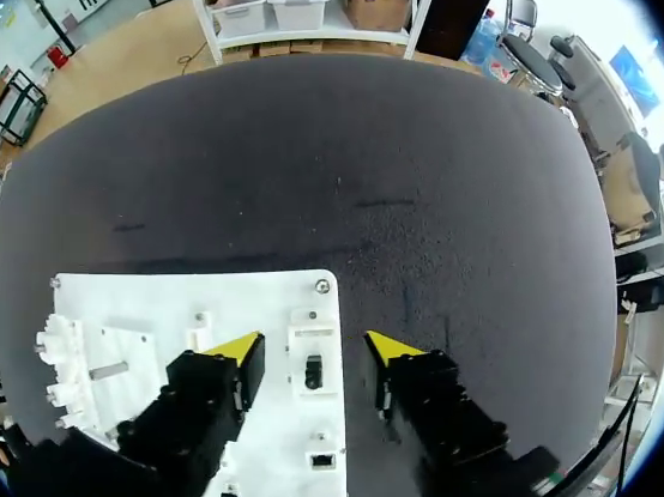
Query: Find the depth of the small black USB connector at pixel (312, 374).
Result: About 11.8 centimeters
Query: distance camera the spot at pixel (337, 177)
Result: About 18.6 centimeters
Query: What depth would a depth sensor at the camera report for the spot at pixel (151, 337)?
Result: About 14.5 centimeters
